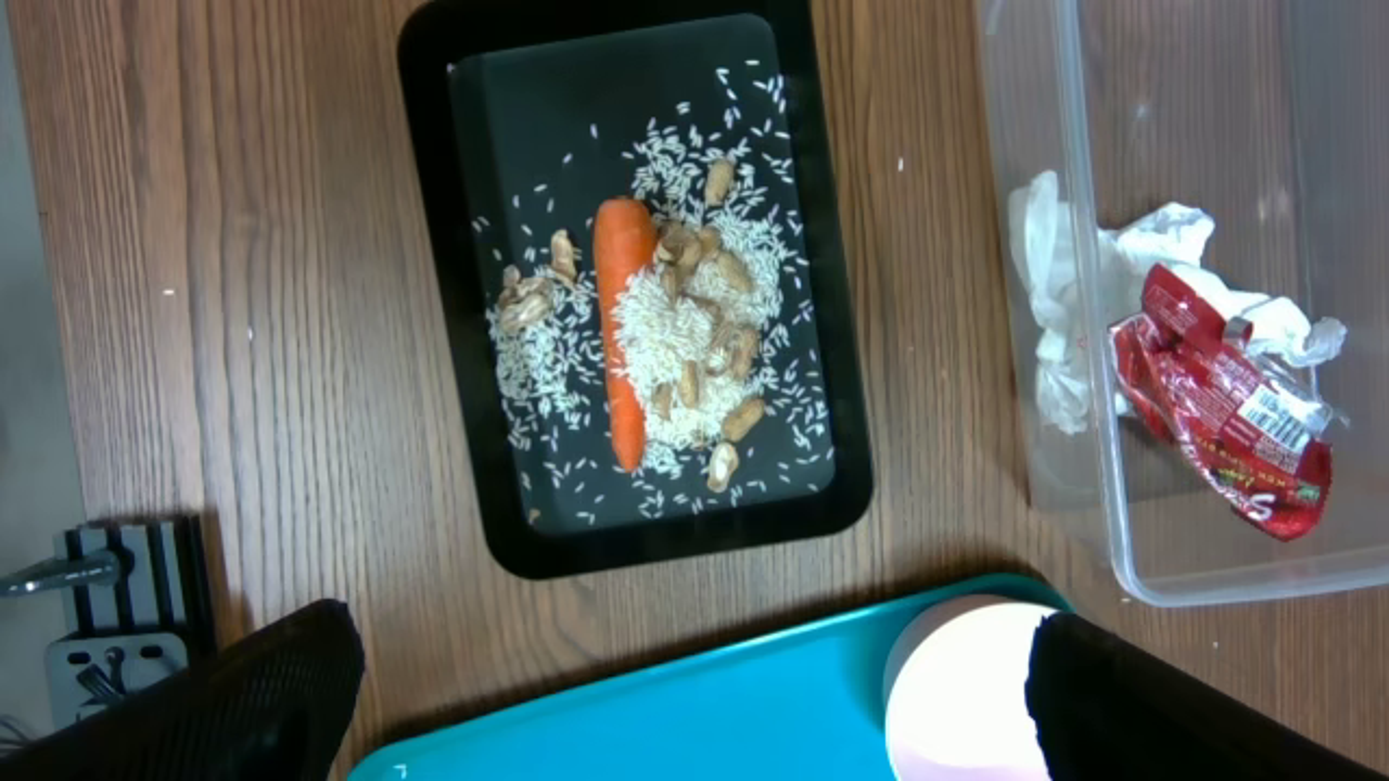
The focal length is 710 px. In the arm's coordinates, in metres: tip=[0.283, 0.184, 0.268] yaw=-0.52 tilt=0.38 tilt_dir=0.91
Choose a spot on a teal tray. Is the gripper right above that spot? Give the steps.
Teal tray: at (760, 708)
Going straight down, the gripper lands at: (665, 418)
Gap right in the image ≈ 0.051 m
Gap up in the image ≈ -0.158 m
Image right, in the arm's axes = (cos(yaw), sin(yaw)) = (cos(-0.52), sin(-0.52)) = (0.868, -0.497)
Image up, in the arm's axes = (-sin(yaw), cos(yaw)) = (0.497, 0.868)
Move = gap right × image right + gap up × image up = 0.051 × (0.868, -0.497) + (-0.158) × (0.497, 0.868) = (-0.034, -0.162) m
Target = tip + move = (0.283, 0.184) + (-0.034, -0.162) = (0.249, 0.022) m
Length of the move = √((-0.034)² + (-0.162)²) = 0.166 m
Lined up (within 0.02 m)? 0.166 ≥ 0.02, so no
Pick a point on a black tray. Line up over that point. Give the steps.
Black tray: at (504, 109)
Going straight down, the gripper lands at: (665, 418)
Gap right in the image ≈ -0.081 m
Gap up in the image ≈ 0.154 m
Image right, in the arm's axes = (cos(yaw), sin(yaw)) = (cos(-0.52), sin(-0.52)) = (0.868, -0.497)
Image up, in the arm's axes = (-sin(yaw), cos(yaw)) = (0.497, 0.868)
Move = gap right × image right + gap up × image up = -0.081 × (0.868, -0.497) + 0.154 × (0.497, 0.868) = (0.006, 0.174) m
Target = tip + move = (0.283, 0.184) + (0.006, 0.174) = (0.289, 0.358) m
Length of the move = √(0.006² + 0.174²) = 0.174 m
Already lined up (within 0.02 m)? 0.174 ≥ 0.02, so no
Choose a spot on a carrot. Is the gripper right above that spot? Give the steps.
Carrot: at (623, 231)
Going straight down, the gripper lands at: (665, 418)
Gap right in the image ≈ -0.019 m
Gap up in the image ≈ 0.090 m
Image right, in the arm's axes = (cos(yaw), sin(yaw)) = (cos(-0.52), sin(-0.52)) = (0.868, -0.497)
Image up, in the arm's axes = (-sin(yaw), cos(yaw)) = (0.497, 0.868)
Move = gap right × image right + gap up × image up = -0.019 × (0.868, -0.497) + 0.090 × (0.497, 0.868) = (0.028, 0.088) m
Target = tip + move = (0.283, 0.184) + (0.028, 0.088) = (0.311, 0.272) m
Length of the move = √(0.028² + 0.088²) = 0.092 m
Lined up (within 0.02 m)? 0.092 ≥ 0.02, so no
